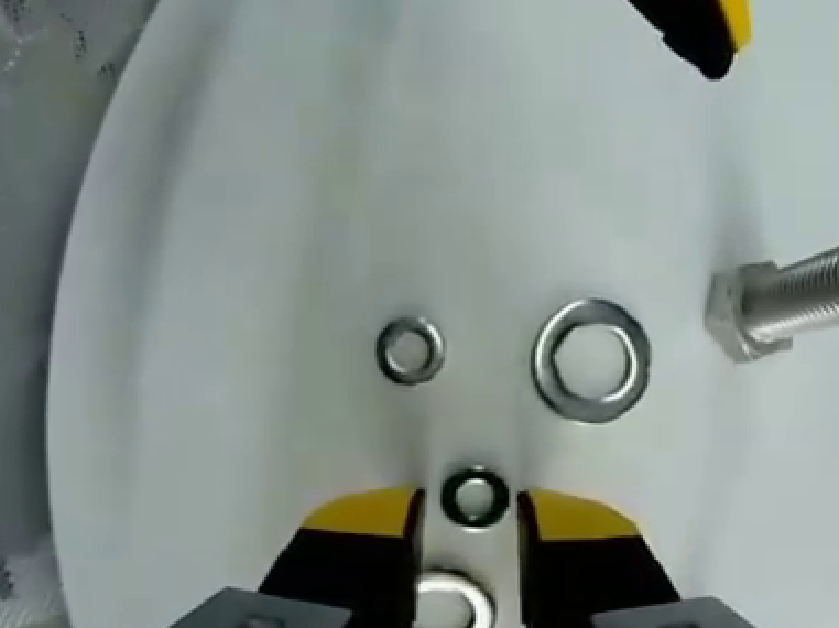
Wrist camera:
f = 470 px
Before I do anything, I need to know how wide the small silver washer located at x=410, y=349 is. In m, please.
0.018 meters.
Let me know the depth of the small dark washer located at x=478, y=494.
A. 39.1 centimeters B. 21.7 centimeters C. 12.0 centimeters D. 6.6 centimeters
C
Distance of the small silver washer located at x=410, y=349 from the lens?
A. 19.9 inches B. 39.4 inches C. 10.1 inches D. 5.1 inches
D
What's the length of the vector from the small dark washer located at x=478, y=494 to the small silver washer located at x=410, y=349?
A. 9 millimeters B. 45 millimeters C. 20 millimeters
B
